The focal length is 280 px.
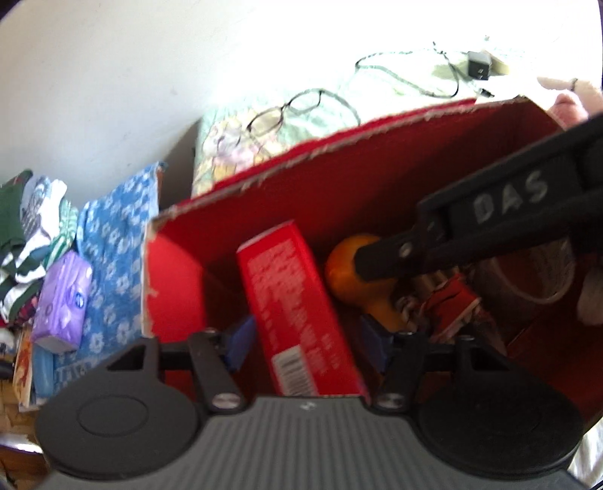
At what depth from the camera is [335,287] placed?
20.3 cm

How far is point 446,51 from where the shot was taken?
432mm

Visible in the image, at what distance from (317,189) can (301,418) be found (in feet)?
0.479

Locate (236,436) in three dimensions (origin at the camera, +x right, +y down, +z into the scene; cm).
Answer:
(-1.6, 3.9, 4.8)

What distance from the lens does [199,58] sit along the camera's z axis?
0.406 meters

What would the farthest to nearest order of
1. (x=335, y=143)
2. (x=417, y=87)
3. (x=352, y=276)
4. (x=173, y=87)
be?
(x=173, y=87) → (x=417, y=87) → (x=352, y=276) → (x=335, y=143)

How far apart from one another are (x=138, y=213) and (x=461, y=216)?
1.563ft

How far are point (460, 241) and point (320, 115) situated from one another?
380 mm

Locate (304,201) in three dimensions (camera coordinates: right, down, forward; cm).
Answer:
(-0.5, -3.3, 18.7)

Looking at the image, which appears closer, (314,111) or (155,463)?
(155,463)

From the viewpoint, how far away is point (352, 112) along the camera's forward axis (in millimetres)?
377

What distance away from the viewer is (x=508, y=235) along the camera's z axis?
5.4 cm

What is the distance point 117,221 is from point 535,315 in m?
0.596

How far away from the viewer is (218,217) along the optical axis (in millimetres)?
175

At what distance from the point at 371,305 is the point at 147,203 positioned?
406 millimetres

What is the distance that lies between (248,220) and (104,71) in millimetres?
504

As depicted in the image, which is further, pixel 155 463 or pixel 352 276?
pixel 352 276

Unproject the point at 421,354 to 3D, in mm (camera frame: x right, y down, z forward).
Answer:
(38, 36, 87)

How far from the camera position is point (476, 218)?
62 millimetres

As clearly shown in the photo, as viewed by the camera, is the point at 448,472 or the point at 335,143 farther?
the point at 335,143

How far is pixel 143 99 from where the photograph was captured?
0.429m

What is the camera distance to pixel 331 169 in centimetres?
16.8

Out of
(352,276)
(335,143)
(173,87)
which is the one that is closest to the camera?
(335,143)
